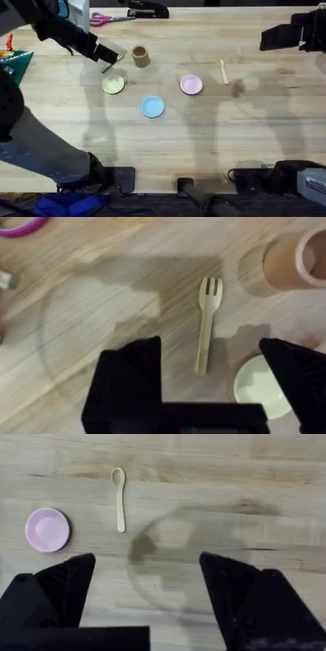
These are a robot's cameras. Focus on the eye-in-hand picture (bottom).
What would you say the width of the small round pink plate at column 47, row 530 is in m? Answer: 0.083
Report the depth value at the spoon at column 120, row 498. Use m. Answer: 0.401
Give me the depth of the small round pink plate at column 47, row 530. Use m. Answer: 0.412
